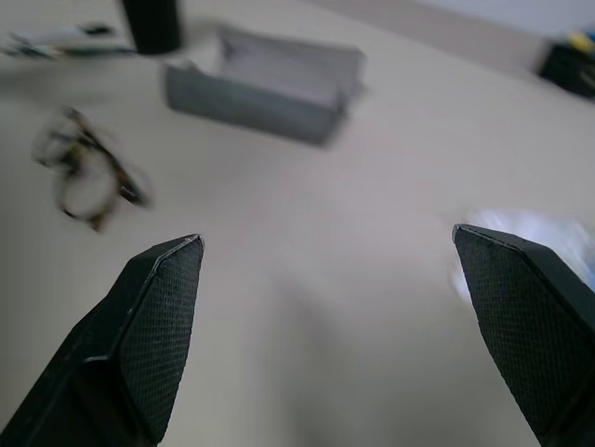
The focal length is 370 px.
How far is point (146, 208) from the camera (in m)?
0.24
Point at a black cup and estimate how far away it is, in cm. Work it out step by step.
Position in the image: (153, 22)
Edge pixels: (130, 28), (178, 22)
Size in the image = sqrt((178 - 130)**2 + (28 - 22)**2) = 48 px
Real size ~ 5.2 cm
Depth = focal length * real size / size in the image = 370 * 5.2 / 48 = 40.1 cm
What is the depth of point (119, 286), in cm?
6.7
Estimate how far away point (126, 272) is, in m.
0.07
